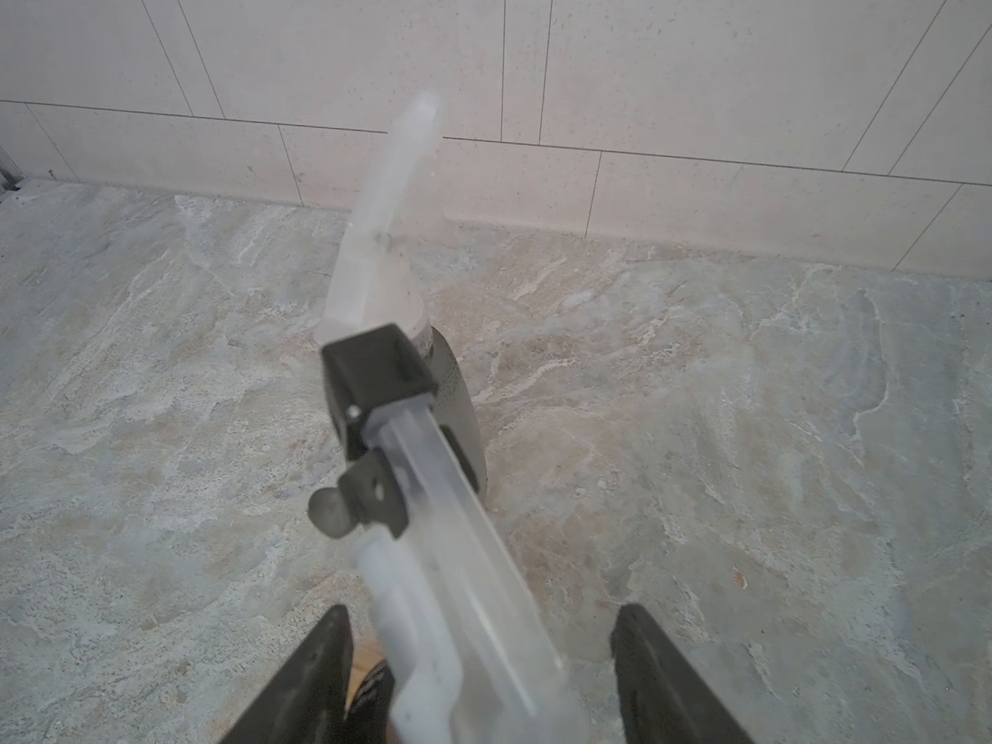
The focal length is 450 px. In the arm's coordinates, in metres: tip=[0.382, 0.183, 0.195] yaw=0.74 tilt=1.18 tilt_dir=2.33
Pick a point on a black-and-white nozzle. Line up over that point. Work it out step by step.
Black-and-white nozzle: at (379, 429)
Where the gripper would land: (496, 723)
Gap right in the image ≈ -0.027 m
Gap up in the image ≈ 0.038 m
Image right, in the arm's axes = (cos(yaw), sin(yaw)) = (cos(0.74), sin(0.74)) = (0.738, 0.674)
Image up, in the arm's axes = (-sin(yaw), cos(yaw)) = (-0.674, 0.738)
Move = gap right × image right + gap up × image up = -0.027 × (0.738, 0.674) + 0.038 × (-0.674, 0.738) = (-0.046, 0.010) m
Target = tip + move = (0.382, 0.183) + (-0.046, 0.010) = (0.336, 0.193) m
Length of the move = √((-0.046)² + 0.010²) = 0.047 m
Lined up before the move (within 0.02 m)? 0.047 ≥ 0.02, so no
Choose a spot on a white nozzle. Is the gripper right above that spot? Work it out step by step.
White nozzle: at (399, 173)
Where the gripper would land: (496, 723)
Gap right in the image ≈ -0.028 m
Gap up in the image ≈ 0.113 m
Image right, in the arm's axes = (cos(yaw), sin(yaw)) = (cos(0.74), sin(0.74)) = (0.738, 0.674)
Image up, in the arm's axes = (-sin(yaw), cos(yaw)) = (-0.674, 0.738)
Move = gap right × image right + gap up × image up = -0.028 × (0.738, 0.674) + 0.113 × (-0.674, 0.738) = (-0.097, 0.065) m
Target = tip + move = (0.382, 0.183) + (-0.097, 0.065) = (0.285, 0.248) m
Length of the move = √((-0.097)² + 0.065²) = 0.117 m
Lined up (within 0.02 m)? 0.117 ≥ 0.02, so no
